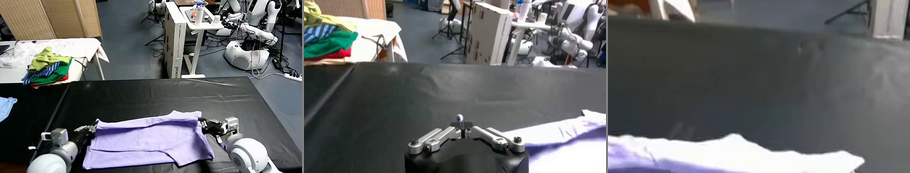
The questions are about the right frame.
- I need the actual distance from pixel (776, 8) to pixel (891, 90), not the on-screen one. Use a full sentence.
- The straight-line distance between pixel (776, 8) and pixel (891, 90) is 2373 millimetres.
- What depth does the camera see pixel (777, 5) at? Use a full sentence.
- Pixel (777, 5) appears at a camera distance of 2740 millimetres.
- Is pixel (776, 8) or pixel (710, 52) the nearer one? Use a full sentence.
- Looking at pixel (776, 8) and pixel (710, 52), what sits nearer the lens is pixel (710, 52).
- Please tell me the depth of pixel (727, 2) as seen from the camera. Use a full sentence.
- From where the picture was taken, pixel (727, 2) is about 2866 millimetres away.
